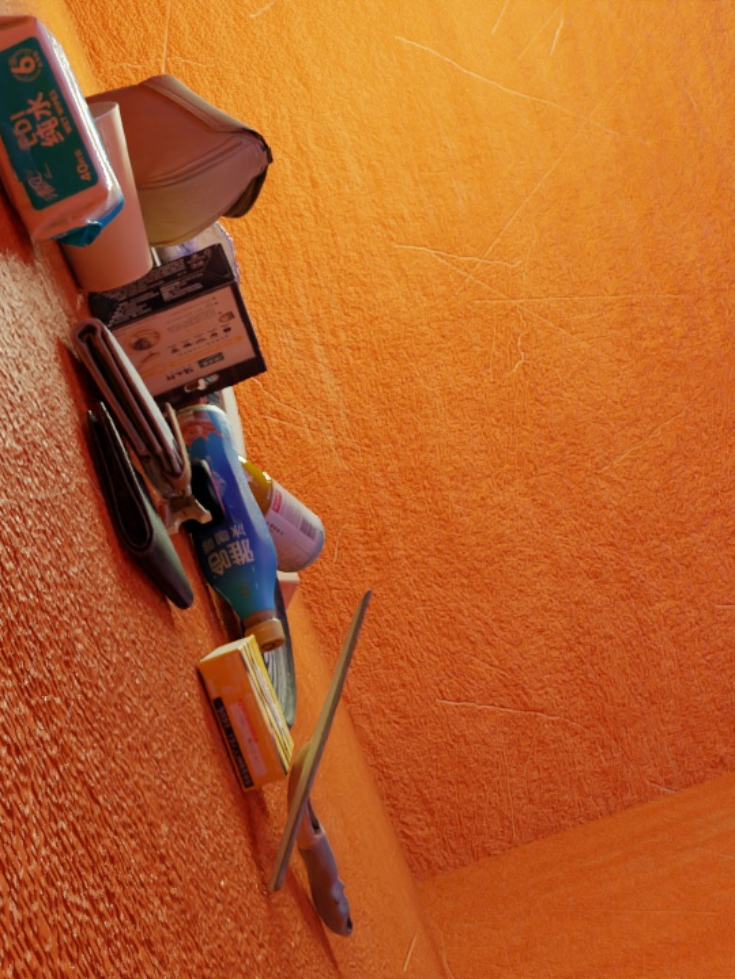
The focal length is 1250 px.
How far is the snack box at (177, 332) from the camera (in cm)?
100.4
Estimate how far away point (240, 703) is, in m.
0.83
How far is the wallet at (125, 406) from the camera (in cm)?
80.9
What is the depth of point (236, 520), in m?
1.01
